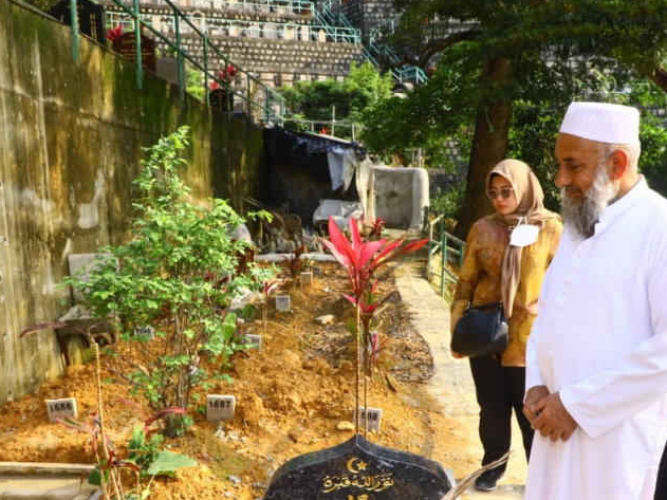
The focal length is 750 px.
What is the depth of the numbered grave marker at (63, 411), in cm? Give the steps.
Edges: (46, 411), (77, 407)
True size across the line of sight ≈ 19.3 cm
Size in the image = √((77 - 46)² + (411 - 407)²) = 31 px
Depth = focal length · true size / size in the image = 750 · 19.3 / 31 = 466.9 cm
